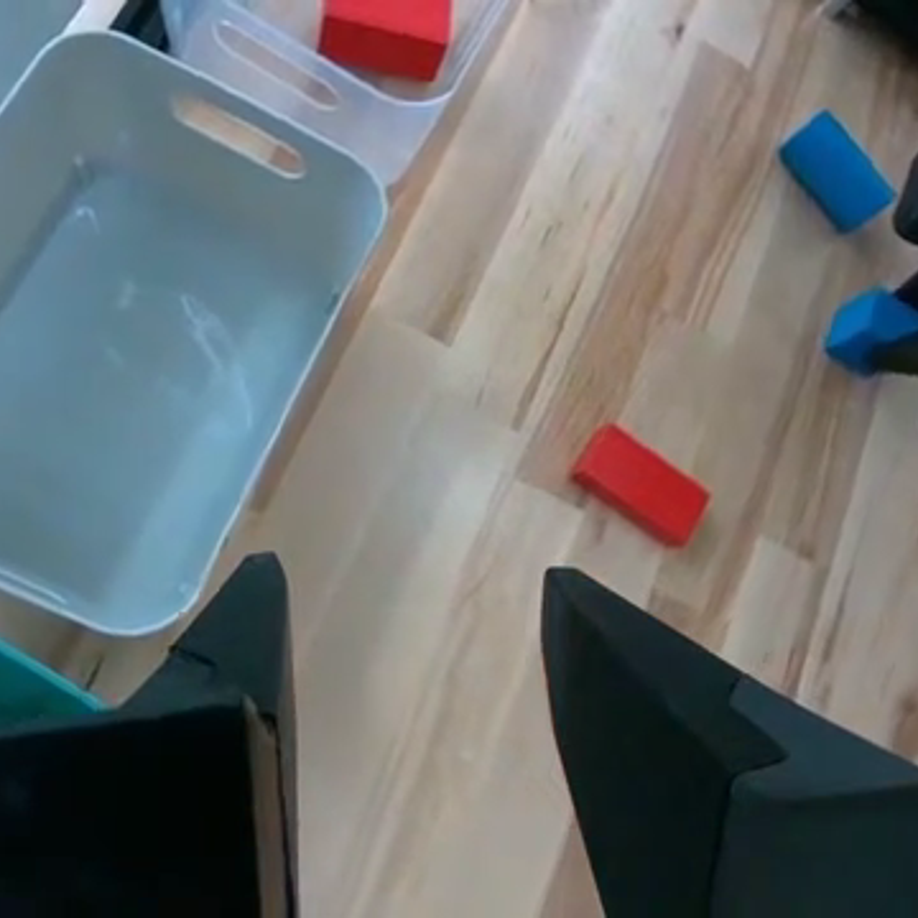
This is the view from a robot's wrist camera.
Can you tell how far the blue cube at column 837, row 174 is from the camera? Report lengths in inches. 17.4in
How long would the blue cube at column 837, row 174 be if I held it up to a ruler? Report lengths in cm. 6.1cm
